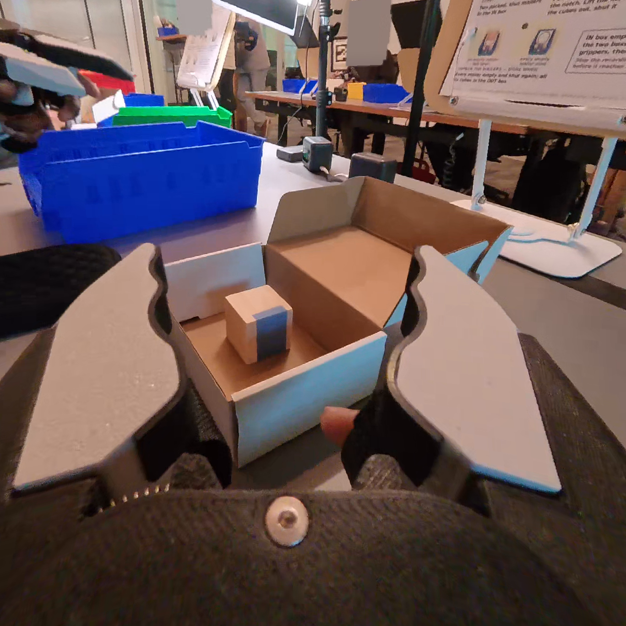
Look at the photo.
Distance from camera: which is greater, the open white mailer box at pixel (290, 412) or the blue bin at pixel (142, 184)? blue bin
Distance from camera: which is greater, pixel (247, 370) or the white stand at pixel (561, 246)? white stand at pixel (561, 246)
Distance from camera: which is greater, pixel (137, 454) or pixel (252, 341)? pixel (252, 341)
